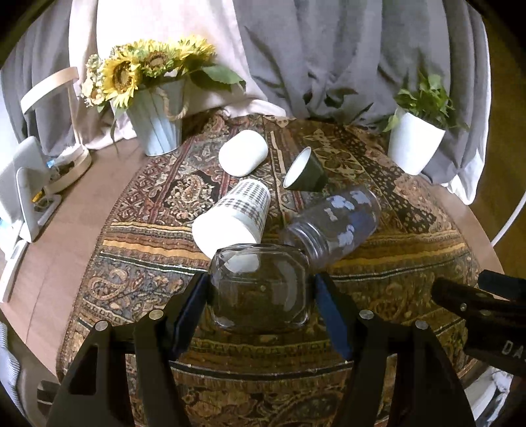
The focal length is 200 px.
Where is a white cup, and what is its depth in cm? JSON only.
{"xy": [236, 220], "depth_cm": 17.9}
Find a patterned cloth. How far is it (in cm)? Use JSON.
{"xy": [232, 380], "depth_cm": 13.7}
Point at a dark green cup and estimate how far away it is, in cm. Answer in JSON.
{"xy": [305, 175], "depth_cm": 27.7}
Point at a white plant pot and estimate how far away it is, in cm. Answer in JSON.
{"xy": [415, 140], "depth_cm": 32.7}
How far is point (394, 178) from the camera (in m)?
0.374
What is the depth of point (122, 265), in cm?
20.7
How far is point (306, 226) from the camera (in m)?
0.184
